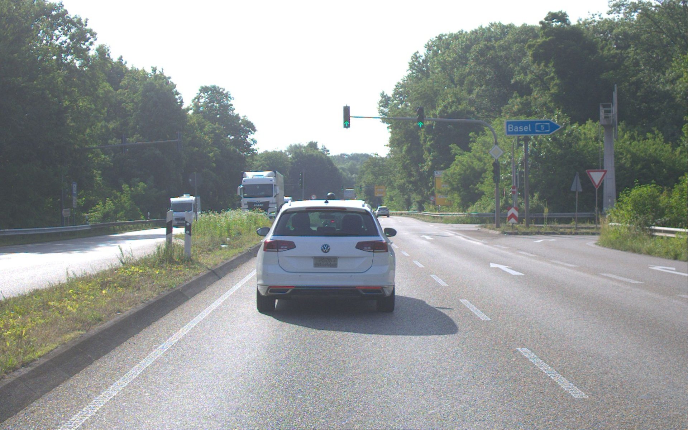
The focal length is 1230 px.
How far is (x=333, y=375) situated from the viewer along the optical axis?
10518 mm

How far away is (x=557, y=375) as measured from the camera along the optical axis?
34.8 ft

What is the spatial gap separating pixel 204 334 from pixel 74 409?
191 inches

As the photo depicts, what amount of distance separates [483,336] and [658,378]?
3.17 m

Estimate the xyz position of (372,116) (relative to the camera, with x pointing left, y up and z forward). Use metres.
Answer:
(-1.61, 4.90, 64.42)

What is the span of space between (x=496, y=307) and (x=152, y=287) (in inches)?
195

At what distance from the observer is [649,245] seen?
124 feet

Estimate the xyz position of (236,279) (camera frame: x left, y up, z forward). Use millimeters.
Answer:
(1959, -1267, 22787)

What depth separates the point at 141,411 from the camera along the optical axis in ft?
28.6

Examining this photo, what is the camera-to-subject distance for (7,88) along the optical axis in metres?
56.1

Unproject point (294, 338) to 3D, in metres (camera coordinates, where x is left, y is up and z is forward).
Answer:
(0.51, -1.38, 13.29)

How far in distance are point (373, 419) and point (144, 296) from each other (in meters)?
8.36

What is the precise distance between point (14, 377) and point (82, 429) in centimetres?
141

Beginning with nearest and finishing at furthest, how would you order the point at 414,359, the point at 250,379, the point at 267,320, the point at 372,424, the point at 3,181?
the point at 372,424, the point at 250,379, the point at 414,359, the point at 267,320, the point at 3,181

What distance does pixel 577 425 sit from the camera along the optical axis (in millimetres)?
8264

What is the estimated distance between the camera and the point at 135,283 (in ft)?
59.0

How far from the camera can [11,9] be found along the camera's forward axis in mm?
64979

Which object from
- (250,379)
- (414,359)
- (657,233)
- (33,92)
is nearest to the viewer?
(250,379)

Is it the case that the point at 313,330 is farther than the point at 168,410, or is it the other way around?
the point at 313,330

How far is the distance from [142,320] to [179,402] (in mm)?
4892

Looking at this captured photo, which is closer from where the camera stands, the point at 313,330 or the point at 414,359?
the point at 414,359

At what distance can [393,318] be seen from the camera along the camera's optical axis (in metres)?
15.1

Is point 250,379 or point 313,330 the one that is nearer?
point 250,379
